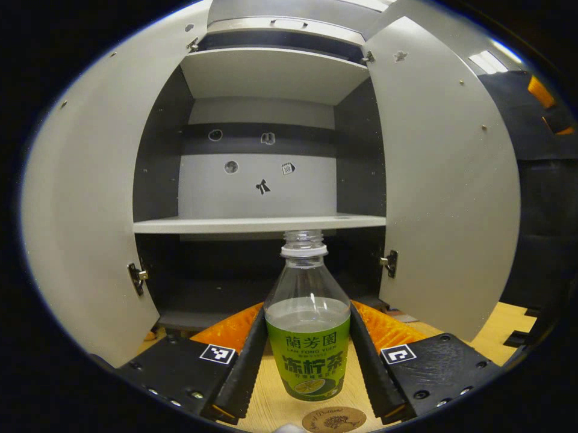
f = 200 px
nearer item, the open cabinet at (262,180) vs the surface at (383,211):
The surface at (383,211)
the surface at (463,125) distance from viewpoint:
150 mm
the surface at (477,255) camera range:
151 mm
